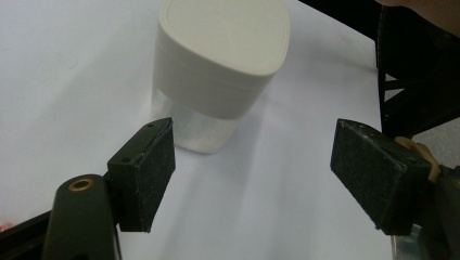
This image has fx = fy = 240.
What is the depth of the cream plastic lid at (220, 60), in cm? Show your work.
True size ≈ 7.1 cm
Endpoints: (155, 60), (283, 60)
Size in the image = 283 − 155 = 128 px
Distance from the camera = focal length × true size / size in the image = 240 × 7.1 / 128 = 13.3 cm
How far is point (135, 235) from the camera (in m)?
0.170
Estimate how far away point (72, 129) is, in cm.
19.0
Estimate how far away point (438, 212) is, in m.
0.062
